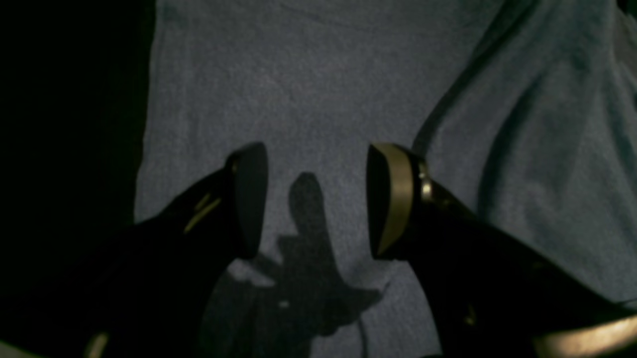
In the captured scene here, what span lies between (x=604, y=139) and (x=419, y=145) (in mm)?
172

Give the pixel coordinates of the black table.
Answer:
(64, 125)

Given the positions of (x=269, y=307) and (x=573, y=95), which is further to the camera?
(x=573, y=95)

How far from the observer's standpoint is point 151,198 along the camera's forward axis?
0.560 feet

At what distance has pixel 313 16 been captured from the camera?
248mm

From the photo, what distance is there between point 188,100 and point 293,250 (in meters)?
0.14

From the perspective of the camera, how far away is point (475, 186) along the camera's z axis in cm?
19.9

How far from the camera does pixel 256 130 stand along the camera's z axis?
199 millimetres

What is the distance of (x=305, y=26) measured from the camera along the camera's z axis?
0.24m

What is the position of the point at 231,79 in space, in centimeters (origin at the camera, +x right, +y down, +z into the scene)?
(-7.3, -8.1, 21.3)

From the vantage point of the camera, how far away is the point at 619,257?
19.1cm

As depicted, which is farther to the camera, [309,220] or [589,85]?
[589,85]

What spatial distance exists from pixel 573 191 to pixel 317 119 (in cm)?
20.5

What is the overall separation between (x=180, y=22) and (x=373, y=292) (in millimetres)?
262

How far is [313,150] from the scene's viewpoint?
0.647 feet

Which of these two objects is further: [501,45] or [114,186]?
[501,45]

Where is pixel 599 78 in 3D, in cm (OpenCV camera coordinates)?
(26.2, -9.9, 25.2)

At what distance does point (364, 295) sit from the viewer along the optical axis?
0.537 feet
